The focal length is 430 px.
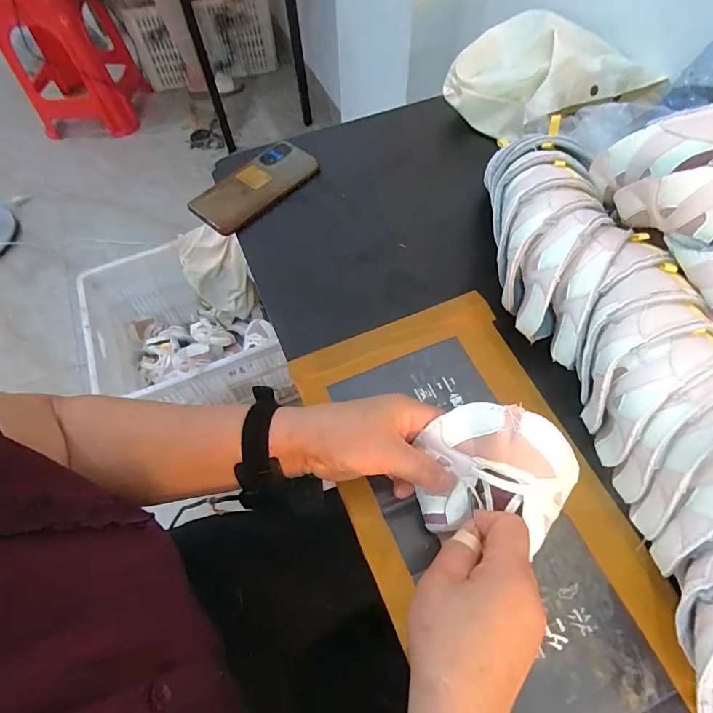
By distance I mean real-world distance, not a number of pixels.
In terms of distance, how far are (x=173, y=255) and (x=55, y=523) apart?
1001 millimetres

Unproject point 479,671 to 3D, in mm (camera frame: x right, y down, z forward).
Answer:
(64, 163, 221)

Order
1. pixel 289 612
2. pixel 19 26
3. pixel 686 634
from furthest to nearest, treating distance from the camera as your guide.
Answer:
pixel 19 26 → pixel 289 612 → pixel 686 634

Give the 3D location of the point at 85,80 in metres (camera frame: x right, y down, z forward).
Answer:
(-1.061, -1.080, 1.670)

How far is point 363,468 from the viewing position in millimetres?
307

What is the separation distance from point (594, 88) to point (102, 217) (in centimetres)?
161.7

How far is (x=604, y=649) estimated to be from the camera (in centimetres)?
30.8

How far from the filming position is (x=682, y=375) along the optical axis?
0.979ft

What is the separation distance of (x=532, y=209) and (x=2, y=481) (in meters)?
0.431

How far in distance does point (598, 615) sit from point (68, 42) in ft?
7.046

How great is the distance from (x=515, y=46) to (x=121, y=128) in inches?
70.17

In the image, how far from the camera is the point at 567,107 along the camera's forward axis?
20.69 inches

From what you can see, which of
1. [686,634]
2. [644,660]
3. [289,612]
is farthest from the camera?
[289,612]

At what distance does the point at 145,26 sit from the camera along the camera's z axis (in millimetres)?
1575

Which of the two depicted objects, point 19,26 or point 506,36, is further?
point 19,26

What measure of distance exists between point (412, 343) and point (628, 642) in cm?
29.2

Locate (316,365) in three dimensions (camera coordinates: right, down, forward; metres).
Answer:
(-0.040, 0.009, 0.427)

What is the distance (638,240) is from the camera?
0.363m

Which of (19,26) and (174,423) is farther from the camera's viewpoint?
(19,26)

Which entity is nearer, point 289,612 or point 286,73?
point 289,612

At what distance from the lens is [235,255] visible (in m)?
1.096

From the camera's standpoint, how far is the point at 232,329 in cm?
120.4

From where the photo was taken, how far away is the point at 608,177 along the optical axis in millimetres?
381
